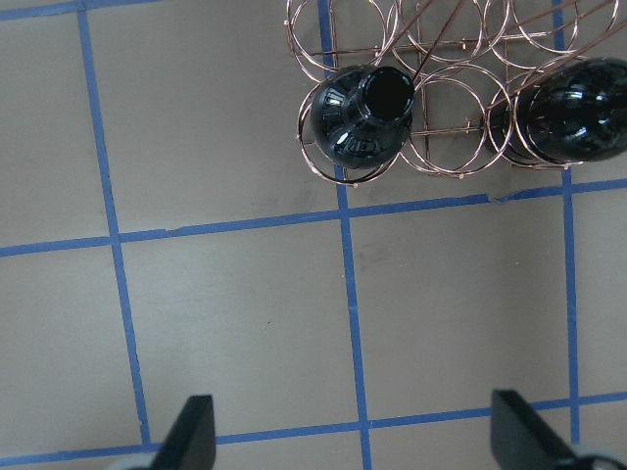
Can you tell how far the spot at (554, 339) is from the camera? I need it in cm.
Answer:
49.4
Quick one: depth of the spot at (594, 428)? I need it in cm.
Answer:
50.7
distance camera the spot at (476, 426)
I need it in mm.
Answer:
505
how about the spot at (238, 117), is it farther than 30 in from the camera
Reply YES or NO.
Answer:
NO
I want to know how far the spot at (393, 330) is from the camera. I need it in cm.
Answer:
49.1
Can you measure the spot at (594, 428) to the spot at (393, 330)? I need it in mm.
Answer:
257
